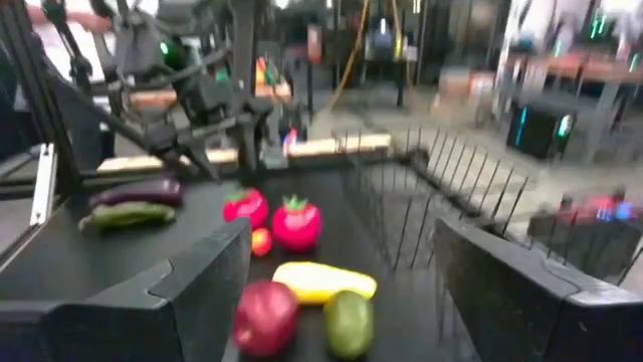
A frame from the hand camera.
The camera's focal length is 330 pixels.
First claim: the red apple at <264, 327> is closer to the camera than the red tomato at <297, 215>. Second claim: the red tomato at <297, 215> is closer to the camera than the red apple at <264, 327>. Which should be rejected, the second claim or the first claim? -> the second claim
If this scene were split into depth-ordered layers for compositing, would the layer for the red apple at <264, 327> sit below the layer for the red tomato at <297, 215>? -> no
